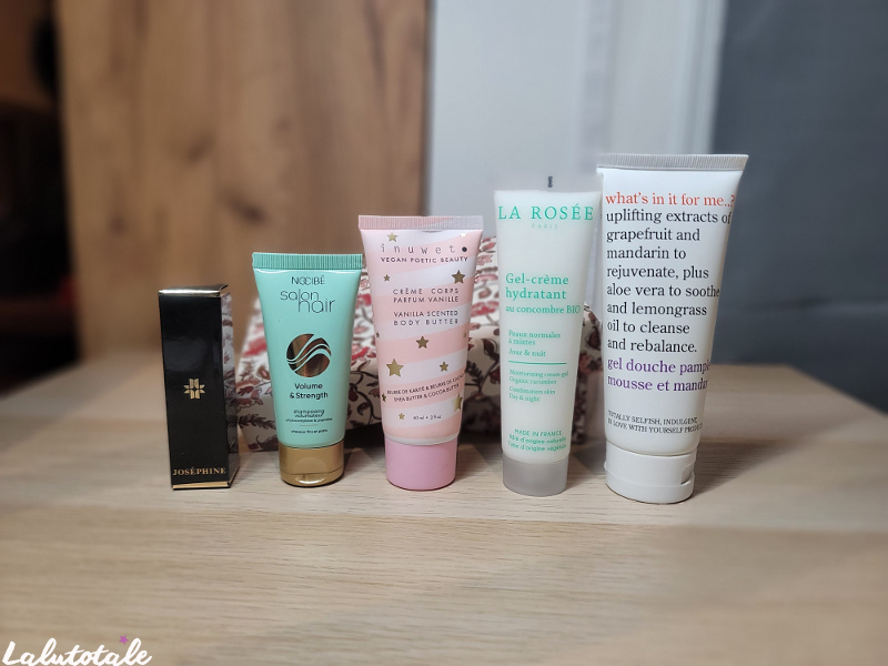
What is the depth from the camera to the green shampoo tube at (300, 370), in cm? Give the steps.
Opposite edges: (309, 254), (304, 487)
Physical size across the view: about 11.2 cm
Size in pixels = sqrt((309 - 304)^2 + (487 - 254)^2) = 233 px
Focal length: about 640 px
Distance from the camera = focal length * physical size / size in pixels = 640 * 11.2 / 233 = 30.8 cm
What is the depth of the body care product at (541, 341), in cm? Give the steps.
Opposite edges: (547, 189), (547, 495)
Physical size across the view: about 14.2 cm
Size in pixels = 495 - 189 = 306 px
Distance from the camera = focal length * physical size / size in pixels = 640 * 14.2 / 306 = 29.7 cm
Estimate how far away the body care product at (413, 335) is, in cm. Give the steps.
Opposite edges: (420, 217), (415, 491)
Physical size across the view: about 13.1 cm
Size in pixels = sqrt((420 - 415)^2 + (491 - 217)^2) = 274 px
Distance from the camera = focal length * physical size / size in pixels = 640 * 13.1 / 274 = 30.6 cm
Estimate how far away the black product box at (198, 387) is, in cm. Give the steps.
Opposite edges: (193, 287), (207, 488)
Physical size across the view: about 9.5 cm
Size in pixels = sqrt((207 - 193)^2 + (488 - 287)^2) = 201 px
Distance from the camera = focal length * physical size / size in pixels = 640 * 9.5 / 201 = 30.2 cm
